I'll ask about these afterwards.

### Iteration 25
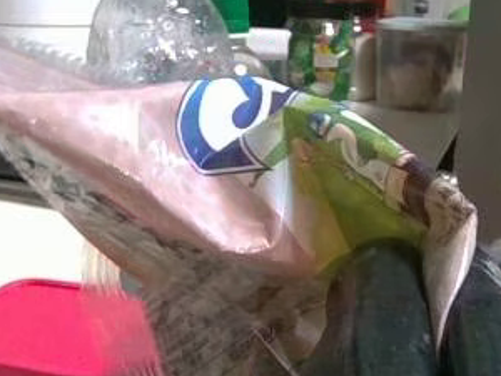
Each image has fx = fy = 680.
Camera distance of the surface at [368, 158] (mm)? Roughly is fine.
91

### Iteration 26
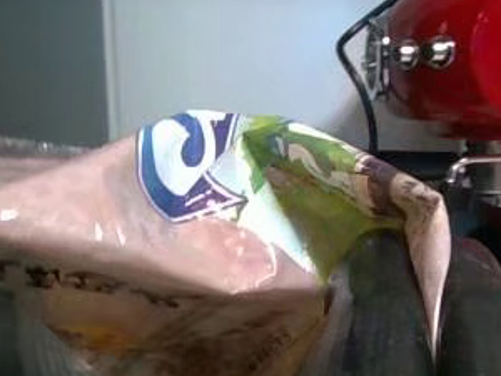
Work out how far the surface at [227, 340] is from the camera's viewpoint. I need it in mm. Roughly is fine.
106
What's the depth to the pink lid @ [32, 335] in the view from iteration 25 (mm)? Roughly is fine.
257
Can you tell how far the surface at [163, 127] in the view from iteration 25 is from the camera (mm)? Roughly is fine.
119
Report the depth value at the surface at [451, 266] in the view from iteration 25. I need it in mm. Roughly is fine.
73
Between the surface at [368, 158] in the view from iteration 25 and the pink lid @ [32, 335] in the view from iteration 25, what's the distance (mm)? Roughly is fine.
199
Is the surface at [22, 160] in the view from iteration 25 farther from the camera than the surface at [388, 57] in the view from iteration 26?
no
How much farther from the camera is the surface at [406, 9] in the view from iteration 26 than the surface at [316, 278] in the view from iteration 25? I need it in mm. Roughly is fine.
328
